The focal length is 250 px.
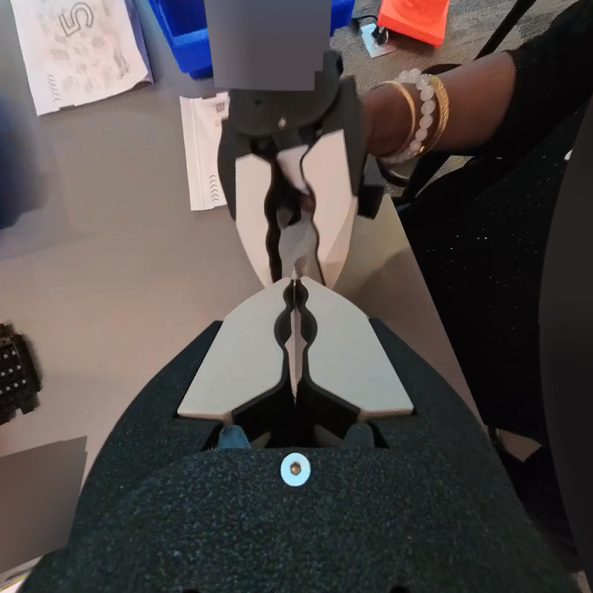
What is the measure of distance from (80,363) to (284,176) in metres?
0.283

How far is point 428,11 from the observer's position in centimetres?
101.3

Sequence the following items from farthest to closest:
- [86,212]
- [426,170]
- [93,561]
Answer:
1. [426,170]
2. [86,212]
3. [93,561]

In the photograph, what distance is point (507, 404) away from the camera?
262 millimetres

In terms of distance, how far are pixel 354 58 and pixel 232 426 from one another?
4.979 ft

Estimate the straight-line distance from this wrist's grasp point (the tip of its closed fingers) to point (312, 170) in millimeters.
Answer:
67

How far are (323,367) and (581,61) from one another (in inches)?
14.47

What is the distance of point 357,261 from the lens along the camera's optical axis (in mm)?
291

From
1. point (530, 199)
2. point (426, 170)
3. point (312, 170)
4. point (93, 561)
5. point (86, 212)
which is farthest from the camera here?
point (426, 170)

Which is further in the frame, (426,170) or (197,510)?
(426,170)

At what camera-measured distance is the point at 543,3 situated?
1182 millimetres

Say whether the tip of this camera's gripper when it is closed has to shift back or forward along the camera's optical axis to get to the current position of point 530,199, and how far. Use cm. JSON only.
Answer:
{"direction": "forward", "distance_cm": 7.7}

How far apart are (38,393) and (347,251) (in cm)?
34.2

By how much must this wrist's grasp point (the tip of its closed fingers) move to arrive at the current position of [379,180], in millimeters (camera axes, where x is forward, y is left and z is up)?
(159, -101, 133)

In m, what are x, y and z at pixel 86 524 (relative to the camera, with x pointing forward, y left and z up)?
(0.046, 0.039, -0.042)

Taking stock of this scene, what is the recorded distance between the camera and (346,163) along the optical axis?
0.461ft

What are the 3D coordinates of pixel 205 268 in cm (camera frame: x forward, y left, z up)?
(28.0, 10.2, 3.1)

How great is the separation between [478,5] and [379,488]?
1955mm

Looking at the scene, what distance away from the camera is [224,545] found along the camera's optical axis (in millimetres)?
41

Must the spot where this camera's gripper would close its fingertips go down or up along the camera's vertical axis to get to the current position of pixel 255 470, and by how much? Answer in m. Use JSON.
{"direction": "down", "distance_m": 0.043}

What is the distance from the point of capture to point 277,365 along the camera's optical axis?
78mm

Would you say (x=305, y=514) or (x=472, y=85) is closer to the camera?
(x=305, y=514)

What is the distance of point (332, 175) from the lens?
142mm

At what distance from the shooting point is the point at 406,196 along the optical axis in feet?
1.727

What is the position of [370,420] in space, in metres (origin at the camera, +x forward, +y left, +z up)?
(0.063, -0.019, -0.031)
